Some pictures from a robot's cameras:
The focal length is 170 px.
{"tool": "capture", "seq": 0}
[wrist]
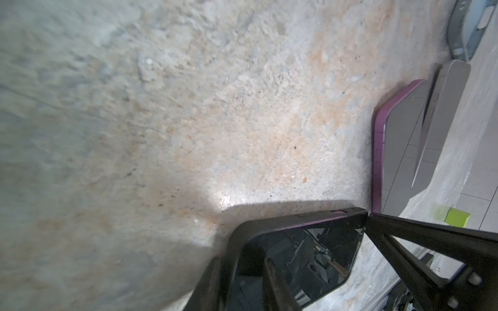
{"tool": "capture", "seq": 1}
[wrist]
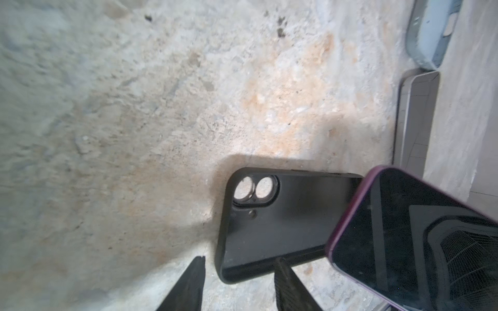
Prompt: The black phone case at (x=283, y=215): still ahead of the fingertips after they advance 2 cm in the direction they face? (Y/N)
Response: Y

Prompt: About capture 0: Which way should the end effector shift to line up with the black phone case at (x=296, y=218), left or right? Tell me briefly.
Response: Pretty sure it's right.

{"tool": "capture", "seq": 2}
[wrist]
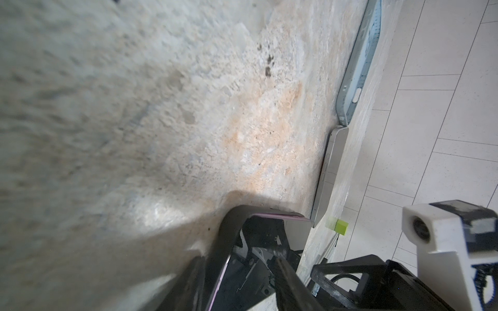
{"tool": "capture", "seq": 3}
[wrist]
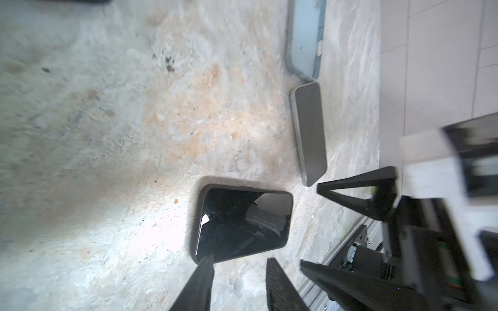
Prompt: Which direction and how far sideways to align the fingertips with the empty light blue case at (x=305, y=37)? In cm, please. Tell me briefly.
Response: 10.3 cm right, approximately.

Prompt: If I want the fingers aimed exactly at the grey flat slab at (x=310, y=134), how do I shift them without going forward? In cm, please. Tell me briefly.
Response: About 11.3 cm right and 0.6 cm up.

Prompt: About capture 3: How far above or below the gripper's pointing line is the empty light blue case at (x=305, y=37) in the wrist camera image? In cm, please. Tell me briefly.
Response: Roughly 13.3 cm up.

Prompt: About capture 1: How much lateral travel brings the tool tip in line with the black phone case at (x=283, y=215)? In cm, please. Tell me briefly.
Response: Close to 3.4 cm right.

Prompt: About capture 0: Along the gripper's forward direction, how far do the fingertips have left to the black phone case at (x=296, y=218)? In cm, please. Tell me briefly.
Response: 2.5 cm forward.

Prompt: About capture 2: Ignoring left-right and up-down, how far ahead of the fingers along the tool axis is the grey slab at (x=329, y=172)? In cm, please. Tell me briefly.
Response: Looks like 15.6 cm.

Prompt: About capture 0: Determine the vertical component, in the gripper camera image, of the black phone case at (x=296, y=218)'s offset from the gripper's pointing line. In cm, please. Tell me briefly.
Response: Offset is 0.8 cm up.

